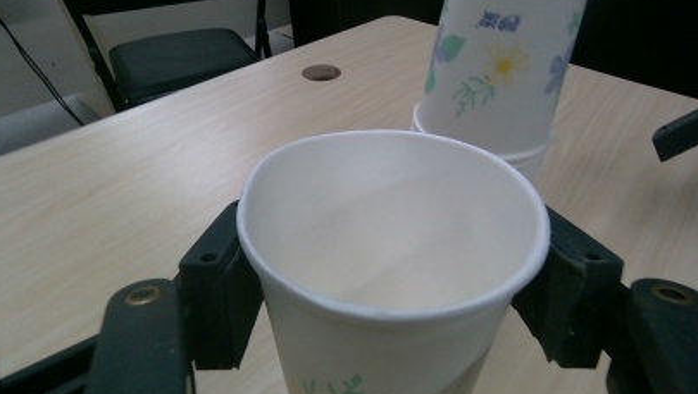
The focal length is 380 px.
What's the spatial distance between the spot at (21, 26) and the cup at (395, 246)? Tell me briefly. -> 166.8 centimeters or so.
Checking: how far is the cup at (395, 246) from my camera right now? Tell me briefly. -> 11.4 centimeters from the camera.
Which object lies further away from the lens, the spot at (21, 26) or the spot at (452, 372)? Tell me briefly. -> The spot at (21, 26) is farther.
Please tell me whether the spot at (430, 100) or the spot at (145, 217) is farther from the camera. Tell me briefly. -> The spot at (145, 217), it's more distant.
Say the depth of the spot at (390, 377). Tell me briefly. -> About 6.3 centimeters.
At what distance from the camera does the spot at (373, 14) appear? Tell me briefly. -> Maybe 128.5 centimeters.
